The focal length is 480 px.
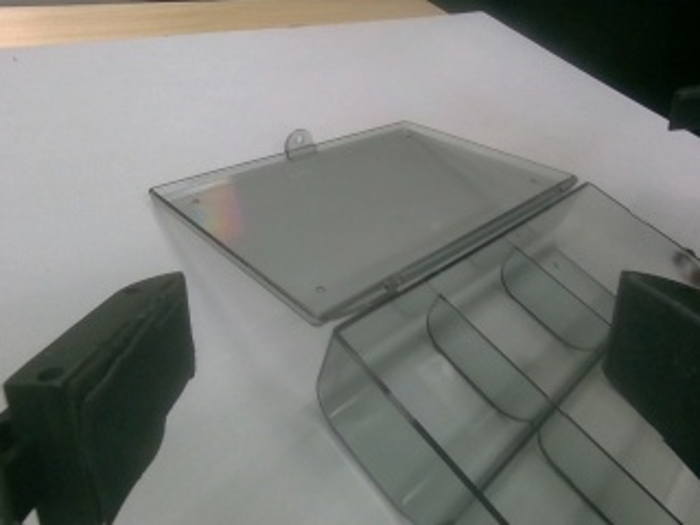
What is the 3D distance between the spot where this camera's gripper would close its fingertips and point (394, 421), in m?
0.043

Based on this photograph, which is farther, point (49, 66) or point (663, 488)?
point (49, 66)

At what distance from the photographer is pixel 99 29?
0.358m

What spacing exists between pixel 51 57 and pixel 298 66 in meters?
0.157

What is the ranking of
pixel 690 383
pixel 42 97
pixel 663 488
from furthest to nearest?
1. pixel 42 97
2. pixel 663 488
3. pixel 690 383

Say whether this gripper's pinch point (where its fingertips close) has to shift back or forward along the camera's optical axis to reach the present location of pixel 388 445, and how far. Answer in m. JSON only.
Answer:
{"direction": "forward", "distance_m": 0.030}

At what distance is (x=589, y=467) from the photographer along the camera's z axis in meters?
0.181

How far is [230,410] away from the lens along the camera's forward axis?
0.533ft

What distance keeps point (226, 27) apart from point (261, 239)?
0.283m

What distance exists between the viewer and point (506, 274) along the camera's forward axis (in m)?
0.238

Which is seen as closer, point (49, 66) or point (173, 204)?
point (173, 204)

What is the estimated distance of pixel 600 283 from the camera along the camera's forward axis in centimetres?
26.2

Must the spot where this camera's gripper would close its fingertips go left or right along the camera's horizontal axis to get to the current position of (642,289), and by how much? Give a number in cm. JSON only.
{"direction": "right", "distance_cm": 3.6}

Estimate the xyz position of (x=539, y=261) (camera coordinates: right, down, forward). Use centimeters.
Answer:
(10.4, -0.1, 25.9)

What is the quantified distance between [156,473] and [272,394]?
4.4 cm

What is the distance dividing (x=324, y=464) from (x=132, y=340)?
10.7cm

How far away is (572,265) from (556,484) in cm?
13.2

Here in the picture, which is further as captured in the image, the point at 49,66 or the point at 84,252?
the point at 49,66

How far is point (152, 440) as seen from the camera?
0.075 metres

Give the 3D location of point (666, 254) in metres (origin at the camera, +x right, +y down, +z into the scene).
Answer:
(0.155, -0.004, 0.231)

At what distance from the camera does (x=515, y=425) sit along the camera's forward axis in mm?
186

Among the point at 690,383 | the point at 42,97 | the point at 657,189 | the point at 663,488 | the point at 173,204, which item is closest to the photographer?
the point at 690,383

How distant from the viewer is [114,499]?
0.214ft

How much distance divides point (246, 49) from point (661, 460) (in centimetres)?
34.7

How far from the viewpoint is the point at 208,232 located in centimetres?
21.2

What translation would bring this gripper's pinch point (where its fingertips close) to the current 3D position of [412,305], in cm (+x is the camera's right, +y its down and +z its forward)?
(1.3, 0.9, 6.4)

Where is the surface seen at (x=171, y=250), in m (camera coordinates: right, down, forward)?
(-0.076, -0.005, 0.203)
